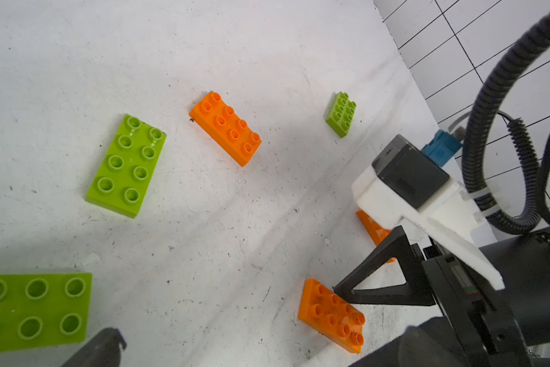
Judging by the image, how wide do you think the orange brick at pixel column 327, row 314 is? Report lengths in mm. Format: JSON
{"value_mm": 33}
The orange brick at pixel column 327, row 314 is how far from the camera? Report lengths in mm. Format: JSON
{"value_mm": 235}
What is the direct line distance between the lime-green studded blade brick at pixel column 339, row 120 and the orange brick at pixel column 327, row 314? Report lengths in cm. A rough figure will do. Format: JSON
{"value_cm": 22}
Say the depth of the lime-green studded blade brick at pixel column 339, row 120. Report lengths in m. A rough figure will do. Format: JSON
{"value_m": 0.37}
